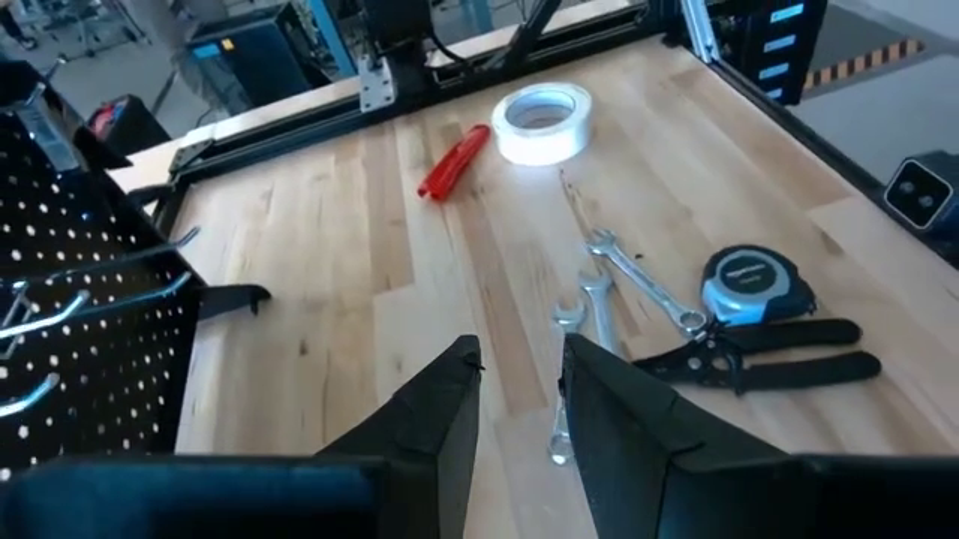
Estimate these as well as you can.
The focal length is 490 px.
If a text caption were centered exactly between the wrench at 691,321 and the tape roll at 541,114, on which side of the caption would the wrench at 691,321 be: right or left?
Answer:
right
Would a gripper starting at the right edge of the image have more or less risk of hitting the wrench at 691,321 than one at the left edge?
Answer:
more
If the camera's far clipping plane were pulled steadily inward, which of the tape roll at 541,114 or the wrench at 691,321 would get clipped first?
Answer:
the tape roll
